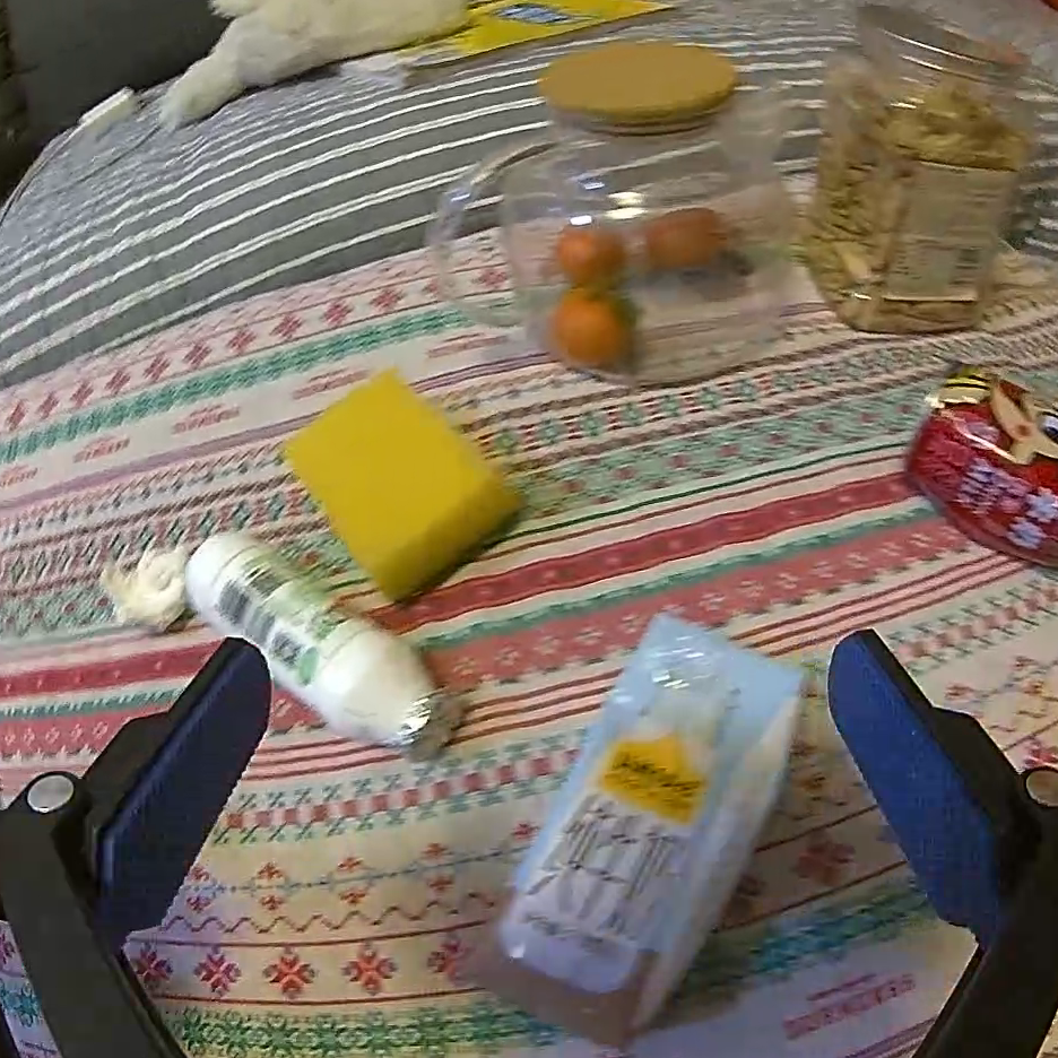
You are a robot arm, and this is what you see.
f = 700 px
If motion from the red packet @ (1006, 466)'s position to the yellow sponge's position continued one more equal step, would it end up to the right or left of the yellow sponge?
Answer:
left
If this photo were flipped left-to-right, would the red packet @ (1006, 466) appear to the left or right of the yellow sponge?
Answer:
left
